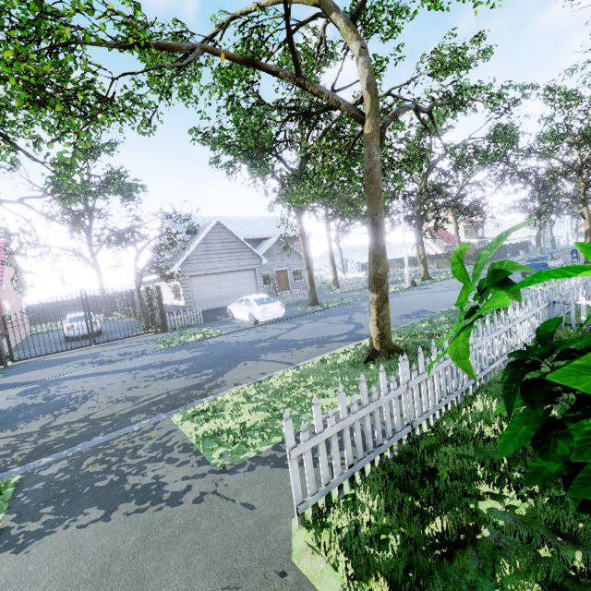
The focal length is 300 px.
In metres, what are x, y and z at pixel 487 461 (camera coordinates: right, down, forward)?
(2.16, 1.86, 3.32)

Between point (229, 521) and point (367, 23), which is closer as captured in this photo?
point (229, 521)

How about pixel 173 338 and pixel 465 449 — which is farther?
pixel 173 338

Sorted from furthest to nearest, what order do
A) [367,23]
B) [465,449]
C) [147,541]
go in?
1. [367,23]
2. [465,449]
3. [147,541]

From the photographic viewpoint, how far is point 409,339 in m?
9.12

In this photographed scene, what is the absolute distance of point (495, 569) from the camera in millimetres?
2283

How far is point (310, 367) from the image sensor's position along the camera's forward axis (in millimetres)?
8070

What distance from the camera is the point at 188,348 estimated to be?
12.3 metres

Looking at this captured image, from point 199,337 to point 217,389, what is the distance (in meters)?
7.31

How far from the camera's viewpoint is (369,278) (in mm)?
7762

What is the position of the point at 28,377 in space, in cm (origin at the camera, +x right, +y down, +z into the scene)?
(-980, 300, 1084)

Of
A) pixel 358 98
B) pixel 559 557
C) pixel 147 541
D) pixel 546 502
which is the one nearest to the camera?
pixel 559 557

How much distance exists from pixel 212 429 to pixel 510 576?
4.31m

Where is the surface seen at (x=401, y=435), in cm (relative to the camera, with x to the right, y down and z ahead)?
(140, 185, 392)

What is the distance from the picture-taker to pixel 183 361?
33.9 ft

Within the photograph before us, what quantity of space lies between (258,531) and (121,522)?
1.64m

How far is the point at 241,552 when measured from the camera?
2773 mm

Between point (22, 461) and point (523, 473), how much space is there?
757 centimetres

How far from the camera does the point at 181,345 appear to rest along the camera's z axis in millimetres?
13180

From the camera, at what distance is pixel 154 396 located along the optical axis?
7.39m

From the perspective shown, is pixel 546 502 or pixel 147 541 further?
pixel 147 541

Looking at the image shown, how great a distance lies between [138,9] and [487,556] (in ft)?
26.8

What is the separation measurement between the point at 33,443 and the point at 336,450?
6.19m
